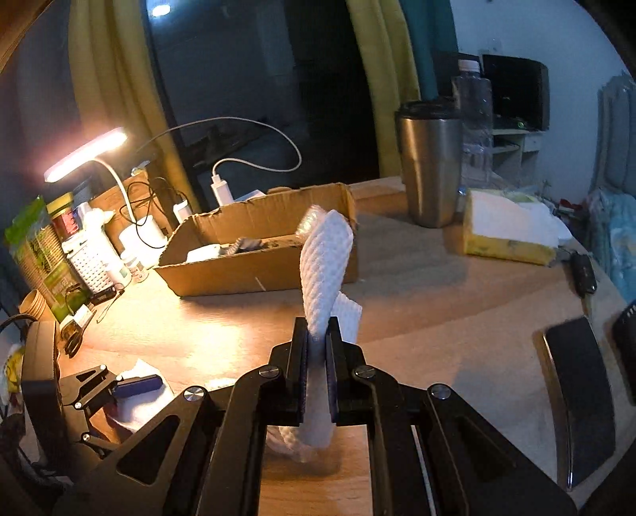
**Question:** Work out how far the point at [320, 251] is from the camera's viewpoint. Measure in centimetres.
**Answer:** 11.8

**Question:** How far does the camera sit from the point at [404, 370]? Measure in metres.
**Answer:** 0.178

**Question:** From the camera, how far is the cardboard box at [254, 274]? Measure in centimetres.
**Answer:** 26.5

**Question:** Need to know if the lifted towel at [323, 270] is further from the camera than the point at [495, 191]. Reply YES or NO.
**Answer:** NO

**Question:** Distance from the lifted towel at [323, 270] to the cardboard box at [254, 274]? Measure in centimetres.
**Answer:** 16.6

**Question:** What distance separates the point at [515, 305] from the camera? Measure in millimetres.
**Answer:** 185

